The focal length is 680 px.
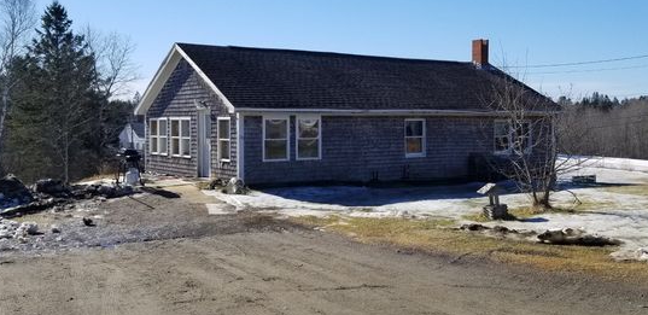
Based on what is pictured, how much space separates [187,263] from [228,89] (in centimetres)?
1093

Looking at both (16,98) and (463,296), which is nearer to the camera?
(463,296)

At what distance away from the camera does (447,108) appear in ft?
78.5

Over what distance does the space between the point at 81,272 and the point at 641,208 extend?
42.2ft

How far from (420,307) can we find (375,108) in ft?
50.6

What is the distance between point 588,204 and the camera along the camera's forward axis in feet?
55.7

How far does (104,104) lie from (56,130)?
340 inches

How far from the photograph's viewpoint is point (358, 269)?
30.7 feet

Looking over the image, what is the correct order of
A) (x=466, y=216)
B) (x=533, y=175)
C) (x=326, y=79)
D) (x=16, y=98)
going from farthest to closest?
1. (x=16, y=98)
2. (x=326, y=79)
3. (x=533, y=175)
4. (x=466, y=216)

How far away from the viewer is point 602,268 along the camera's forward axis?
29.5 ft

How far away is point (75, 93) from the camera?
3948 centimetres

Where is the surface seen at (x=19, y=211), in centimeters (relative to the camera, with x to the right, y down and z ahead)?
(-698, 124, 1599)

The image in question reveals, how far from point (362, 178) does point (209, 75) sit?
5852 mm

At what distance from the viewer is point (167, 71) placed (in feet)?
81.1

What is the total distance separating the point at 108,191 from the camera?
18.8 metres

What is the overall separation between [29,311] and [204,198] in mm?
10724

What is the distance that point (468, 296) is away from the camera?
769cm

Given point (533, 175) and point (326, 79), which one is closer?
point (533, 175)

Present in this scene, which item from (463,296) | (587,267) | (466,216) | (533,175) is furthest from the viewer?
(533,175)

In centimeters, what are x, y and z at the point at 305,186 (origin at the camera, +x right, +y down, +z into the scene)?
(-54, 87, 2066)

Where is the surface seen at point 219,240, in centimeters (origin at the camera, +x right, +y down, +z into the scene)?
(-186, 147, 1221)

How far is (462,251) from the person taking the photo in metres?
10.4

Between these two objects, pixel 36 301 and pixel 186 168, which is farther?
pixel 186 168
